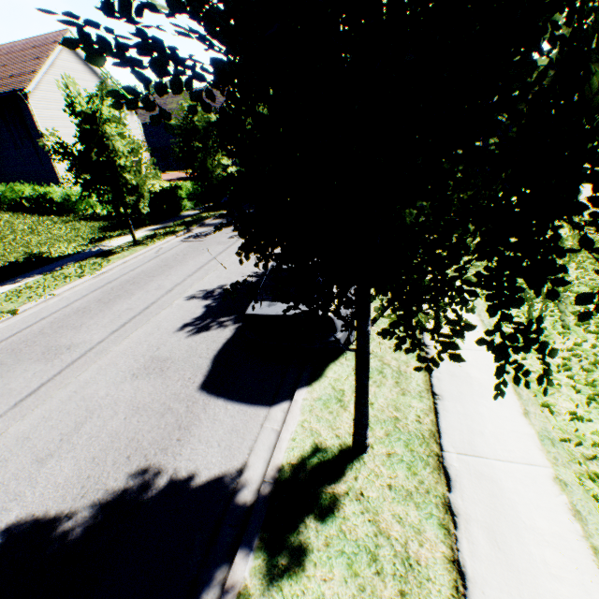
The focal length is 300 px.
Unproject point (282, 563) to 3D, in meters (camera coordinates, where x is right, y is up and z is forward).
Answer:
(-0.17, -2.57, 2.91)

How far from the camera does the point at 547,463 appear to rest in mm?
3559

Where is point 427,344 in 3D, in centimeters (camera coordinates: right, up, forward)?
(244, -87, 572)

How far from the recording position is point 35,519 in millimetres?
3551

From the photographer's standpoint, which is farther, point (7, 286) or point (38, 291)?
point (7, 286)

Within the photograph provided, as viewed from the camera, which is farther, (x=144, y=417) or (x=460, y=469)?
(x=144, y=417)

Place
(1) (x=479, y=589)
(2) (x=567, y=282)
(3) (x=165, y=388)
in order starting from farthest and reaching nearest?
(3) (x=165, y=388)
(1) (x=479, y=589)
(2) (x=567, y=282)

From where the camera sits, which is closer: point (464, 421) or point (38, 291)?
point (464, 421)

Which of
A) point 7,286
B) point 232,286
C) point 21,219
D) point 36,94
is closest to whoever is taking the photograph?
point 232,286

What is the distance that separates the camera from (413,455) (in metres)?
3.78

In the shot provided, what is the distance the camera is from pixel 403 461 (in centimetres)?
371

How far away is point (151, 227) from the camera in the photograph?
17094 millimetres

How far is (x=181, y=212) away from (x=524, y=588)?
72.1 ft

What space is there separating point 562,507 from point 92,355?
8.03m

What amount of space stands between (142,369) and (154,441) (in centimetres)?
193

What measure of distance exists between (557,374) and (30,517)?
25.2 ft

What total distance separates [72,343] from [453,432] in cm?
797

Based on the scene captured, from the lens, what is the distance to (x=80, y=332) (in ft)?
24.2

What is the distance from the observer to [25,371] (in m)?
6.16

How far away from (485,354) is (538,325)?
4.60 metres

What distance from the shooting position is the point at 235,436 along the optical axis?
4.37 metres

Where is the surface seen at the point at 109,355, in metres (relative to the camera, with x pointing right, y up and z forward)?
(-4.06, -1.19, 6.42)

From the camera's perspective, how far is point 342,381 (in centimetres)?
503
